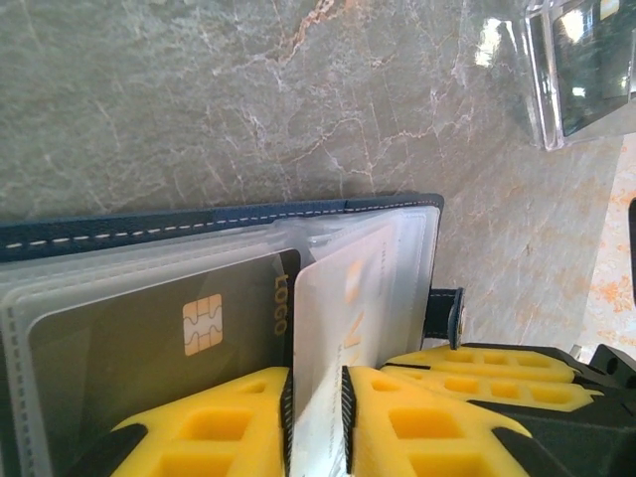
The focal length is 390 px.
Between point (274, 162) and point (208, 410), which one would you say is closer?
point (208, 410)

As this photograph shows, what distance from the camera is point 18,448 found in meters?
0.057

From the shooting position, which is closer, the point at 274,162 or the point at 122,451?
the point at 122,451

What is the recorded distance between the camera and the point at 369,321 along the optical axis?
4.76 inches

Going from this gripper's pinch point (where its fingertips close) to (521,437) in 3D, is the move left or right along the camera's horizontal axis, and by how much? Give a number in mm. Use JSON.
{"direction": "right", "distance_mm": 31}

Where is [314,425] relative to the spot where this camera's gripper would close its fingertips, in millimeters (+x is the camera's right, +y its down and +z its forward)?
(-1, 15, 10)

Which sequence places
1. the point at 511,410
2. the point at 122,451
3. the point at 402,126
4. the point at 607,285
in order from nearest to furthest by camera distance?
1. the point at 122,451
2. the point at 511,410
3. the point at 402,126
4. the point at 607,285

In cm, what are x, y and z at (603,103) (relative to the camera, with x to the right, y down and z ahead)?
(17.0, -7.9, 22.6)

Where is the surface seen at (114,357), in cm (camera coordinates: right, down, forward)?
(-3.3, 1.9, 6.4)

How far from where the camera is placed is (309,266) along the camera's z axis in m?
0.086

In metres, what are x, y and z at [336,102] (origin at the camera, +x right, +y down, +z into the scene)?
(0.006, -0.037, 0.106)

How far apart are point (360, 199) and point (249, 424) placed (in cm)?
7.4

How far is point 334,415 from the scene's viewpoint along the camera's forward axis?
115 mm

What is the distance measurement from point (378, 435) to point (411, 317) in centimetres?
8.7

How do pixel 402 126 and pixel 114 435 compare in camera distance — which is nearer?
pixel 114 435

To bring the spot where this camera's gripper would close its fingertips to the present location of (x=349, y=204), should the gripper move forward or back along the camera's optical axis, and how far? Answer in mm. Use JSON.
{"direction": "forward", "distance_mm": 22}

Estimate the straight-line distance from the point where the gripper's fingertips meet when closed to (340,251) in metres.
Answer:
0.032

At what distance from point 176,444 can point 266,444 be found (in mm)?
14

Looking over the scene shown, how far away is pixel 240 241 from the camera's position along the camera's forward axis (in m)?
0.084

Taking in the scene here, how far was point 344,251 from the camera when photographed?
3.89 inches

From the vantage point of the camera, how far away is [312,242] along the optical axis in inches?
3.71

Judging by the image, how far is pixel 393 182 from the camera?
134 mm

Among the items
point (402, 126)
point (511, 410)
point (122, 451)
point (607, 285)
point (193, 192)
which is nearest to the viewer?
point (122, 451)

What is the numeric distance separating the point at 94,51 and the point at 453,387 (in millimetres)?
125

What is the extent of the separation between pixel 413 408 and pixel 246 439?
0.099 feet

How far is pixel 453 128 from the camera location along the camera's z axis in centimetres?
15.8

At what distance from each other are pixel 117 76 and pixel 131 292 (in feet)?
0.121
